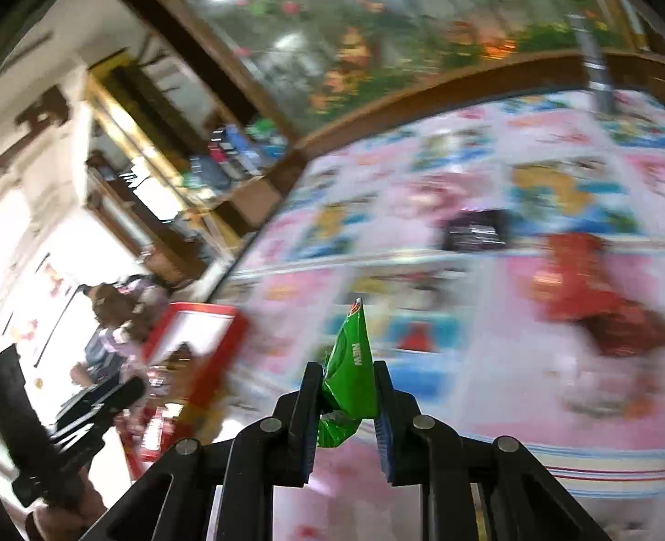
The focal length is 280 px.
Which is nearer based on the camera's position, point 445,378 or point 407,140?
point 445,378

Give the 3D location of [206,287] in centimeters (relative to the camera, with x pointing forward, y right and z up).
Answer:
(328.6, -158.1, -19.1)

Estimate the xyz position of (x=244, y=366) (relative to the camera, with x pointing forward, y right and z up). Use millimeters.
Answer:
(275, -93, -100)

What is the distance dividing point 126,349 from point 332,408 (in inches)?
144.12

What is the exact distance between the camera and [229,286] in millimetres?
467

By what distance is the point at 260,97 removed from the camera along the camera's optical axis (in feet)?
4.244

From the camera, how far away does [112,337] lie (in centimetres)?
255.9

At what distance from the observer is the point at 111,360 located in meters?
3.058

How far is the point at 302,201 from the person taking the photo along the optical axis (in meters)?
0.534

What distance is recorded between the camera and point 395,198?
0.334 metres

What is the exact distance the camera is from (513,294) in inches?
6.13

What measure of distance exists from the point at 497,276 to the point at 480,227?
59 millimetres

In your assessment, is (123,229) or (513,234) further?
(123,229)

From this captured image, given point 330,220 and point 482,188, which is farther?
point 330,220

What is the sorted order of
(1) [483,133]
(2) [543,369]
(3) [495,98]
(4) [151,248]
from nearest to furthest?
(2) [543,369] → (1) [483,133] → (3) [495,98] → (4) [151,248]

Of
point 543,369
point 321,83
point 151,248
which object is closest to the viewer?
point 543,369

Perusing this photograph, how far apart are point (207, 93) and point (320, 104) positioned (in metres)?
0.704

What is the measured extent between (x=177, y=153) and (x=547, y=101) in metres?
2.334

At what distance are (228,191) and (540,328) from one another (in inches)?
75.61

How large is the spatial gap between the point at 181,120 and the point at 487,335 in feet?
8.404

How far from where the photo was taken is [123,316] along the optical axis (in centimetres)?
251.9

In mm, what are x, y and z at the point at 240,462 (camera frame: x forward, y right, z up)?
(54, -23, -45)

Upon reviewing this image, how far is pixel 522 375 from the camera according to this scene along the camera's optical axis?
0.119 meters
